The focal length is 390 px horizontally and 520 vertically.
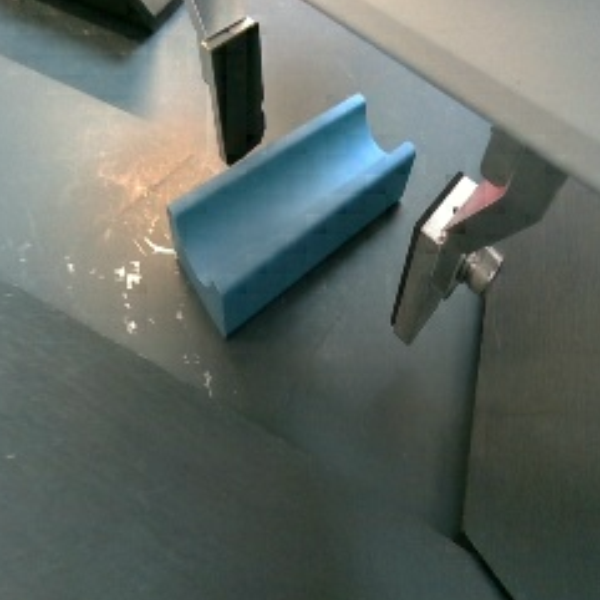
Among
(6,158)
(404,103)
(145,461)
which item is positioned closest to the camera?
(145,461)

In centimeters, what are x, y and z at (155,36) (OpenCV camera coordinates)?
(-8.6, -11.9, 22.9)

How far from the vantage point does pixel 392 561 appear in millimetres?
94

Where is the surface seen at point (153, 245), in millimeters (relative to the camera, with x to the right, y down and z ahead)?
(-62, -17, 163)

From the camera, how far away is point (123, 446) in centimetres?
9.2

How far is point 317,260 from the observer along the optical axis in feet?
0.522

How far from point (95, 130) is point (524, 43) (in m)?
0.190

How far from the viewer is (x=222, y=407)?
135 mm

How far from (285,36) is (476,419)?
0.664 ft

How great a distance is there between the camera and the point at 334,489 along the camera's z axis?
110 millimetres

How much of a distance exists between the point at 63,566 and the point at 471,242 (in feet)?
0.334

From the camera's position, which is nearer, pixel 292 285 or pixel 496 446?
pixel 496 446

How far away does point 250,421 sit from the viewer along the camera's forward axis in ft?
0.438

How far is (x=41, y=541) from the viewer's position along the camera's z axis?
66mm

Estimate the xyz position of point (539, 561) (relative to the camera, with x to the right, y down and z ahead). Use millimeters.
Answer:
(60, 50, 98)

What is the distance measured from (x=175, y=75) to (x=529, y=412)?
207mm

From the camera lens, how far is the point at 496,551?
0.105m

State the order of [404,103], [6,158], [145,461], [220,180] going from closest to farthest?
1. [145,461]
2. [220,180]
3. [6,158]
4. [404,103]

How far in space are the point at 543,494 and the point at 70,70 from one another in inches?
10.03

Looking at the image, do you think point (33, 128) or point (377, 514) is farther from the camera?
point (33, 128)

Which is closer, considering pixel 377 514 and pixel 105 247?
pixel 377 514

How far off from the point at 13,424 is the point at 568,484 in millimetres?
136

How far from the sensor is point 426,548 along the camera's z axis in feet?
0.337
